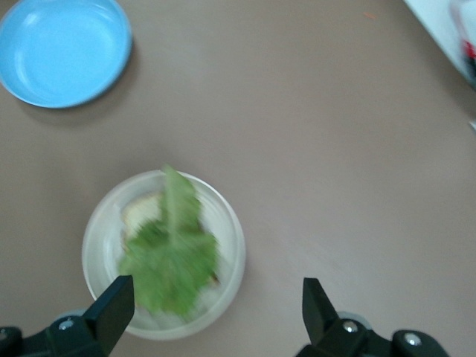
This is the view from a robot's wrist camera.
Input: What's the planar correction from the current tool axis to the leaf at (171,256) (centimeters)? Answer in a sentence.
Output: It's 6.8 cm left and 5.0 cm down.
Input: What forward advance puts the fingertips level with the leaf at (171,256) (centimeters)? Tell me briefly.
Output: 16.8 cm more.
